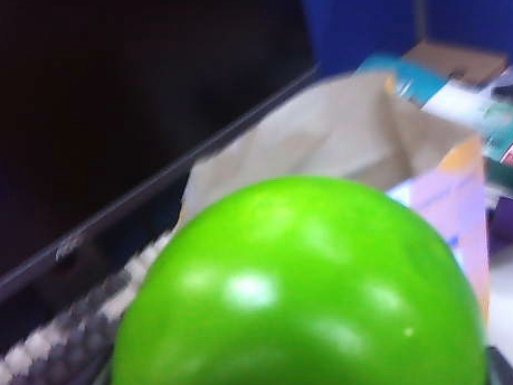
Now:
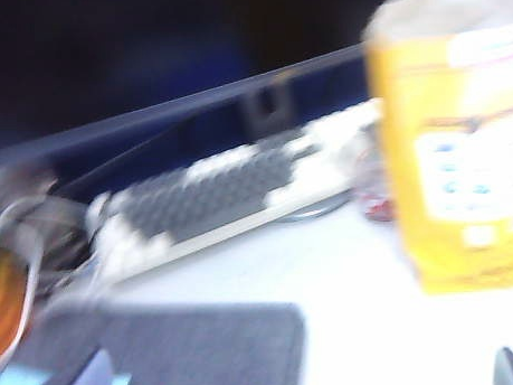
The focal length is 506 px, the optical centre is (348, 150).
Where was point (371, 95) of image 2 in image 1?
hidden
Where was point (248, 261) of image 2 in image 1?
out of view
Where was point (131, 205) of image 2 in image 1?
out of view
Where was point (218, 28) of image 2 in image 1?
out of view
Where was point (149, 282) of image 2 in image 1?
out of view
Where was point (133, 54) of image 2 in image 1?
out of view
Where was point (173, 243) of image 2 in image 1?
out of view
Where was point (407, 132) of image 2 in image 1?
hidden
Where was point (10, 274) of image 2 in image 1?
out of view
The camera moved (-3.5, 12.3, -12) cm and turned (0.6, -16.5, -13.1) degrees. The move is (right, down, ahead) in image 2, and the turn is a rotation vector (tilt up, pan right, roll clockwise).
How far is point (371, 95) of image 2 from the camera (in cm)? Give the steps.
Same point in image 1: hidden, so can't triangulate
Depth: about 77.5 cm
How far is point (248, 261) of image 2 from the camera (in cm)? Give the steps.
Same point in image 1: out of view, so can't triangulate
Depth: about 57.8 cm
